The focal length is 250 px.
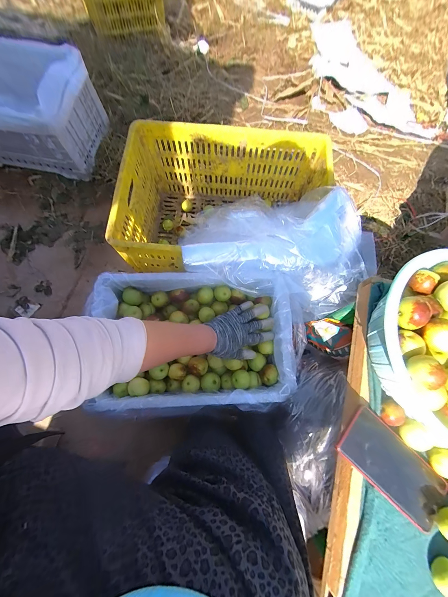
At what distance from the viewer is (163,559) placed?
0.253 meters

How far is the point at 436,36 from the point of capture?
158.1 cm

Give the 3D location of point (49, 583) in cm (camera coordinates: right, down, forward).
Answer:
(-17.3, 28.4, 24.4)

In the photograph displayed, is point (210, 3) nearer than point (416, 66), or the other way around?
point (416, 66)

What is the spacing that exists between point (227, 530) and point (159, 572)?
7.6 cm

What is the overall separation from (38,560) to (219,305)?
475 millimetres

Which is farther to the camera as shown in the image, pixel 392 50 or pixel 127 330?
pixel 392 50

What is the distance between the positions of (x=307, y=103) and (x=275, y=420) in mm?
1325

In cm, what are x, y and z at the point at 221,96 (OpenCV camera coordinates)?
(-1.2, -89.8, 109.2)

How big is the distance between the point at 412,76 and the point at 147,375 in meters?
2.104

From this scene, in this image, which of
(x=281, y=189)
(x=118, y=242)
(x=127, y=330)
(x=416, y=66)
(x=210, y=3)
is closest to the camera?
(x=127, y=330)

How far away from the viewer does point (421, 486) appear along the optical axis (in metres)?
0.342

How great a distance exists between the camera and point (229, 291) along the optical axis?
1.954 ft

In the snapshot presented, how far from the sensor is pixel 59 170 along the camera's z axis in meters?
0.882

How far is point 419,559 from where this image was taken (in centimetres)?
32.7

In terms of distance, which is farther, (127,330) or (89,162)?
(89,162)

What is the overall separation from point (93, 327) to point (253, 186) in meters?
0.729

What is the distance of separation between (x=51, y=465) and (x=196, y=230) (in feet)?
2.107

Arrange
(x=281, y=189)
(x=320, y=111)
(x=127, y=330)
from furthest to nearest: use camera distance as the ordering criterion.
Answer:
(x=320, y=111), (x=281, y=189), (x=127, y=330)

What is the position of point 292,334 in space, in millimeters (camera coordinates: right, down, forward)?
(145, 78, 524)

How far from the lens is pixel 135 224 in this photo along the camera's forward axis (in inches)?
26.49

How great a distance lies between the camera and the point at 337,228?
1.801ft

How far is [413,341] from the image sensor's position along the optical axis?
296 mm
